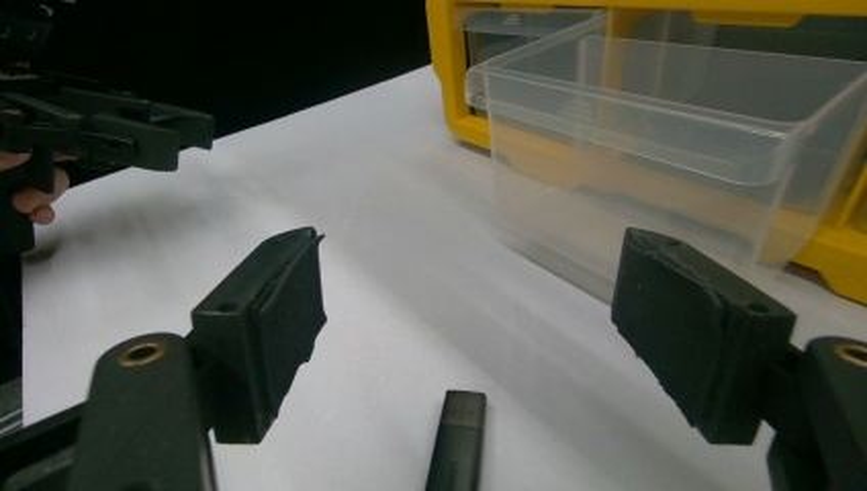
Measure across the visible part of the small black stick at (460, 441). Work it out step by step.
True size: about 1.6 cm
Opposite edges: (436, 439), (483, 443)
Size in the image = sqrt((483 - 436)^2 + (443 - 439)^2) = 47 px
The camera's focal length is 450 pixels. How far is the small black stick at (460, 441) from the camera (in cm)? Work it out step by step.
Depth = focal length * true size / size in the image = 450 * 1.6 / 47 = 15.3 cm
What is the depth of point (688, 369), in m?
0.08
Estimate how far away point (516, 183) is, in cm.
20.6
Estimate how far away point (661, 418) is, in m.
0.16
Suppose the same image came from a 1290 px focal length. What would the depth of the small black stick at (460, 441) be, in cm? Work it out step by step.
Depth = focal length * true size / size in the image = 1290 * 1.6 / 47 = 43.9 cm
